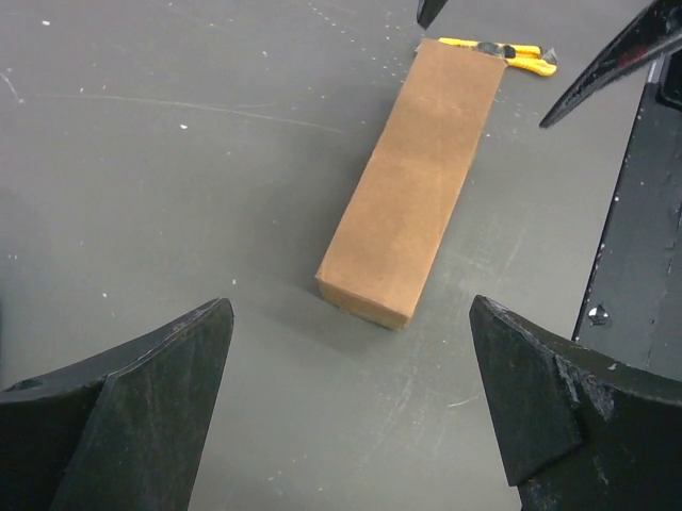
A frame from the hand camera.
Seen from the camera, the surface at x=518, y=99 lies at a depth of 16.8 inches.
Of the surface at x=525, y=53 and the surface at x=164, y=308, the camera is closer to the surface at x=164, y=308.
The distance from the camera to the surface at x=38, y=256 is 13.8 inches.
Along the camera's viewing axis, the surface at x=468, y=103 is 12.9 inches out.
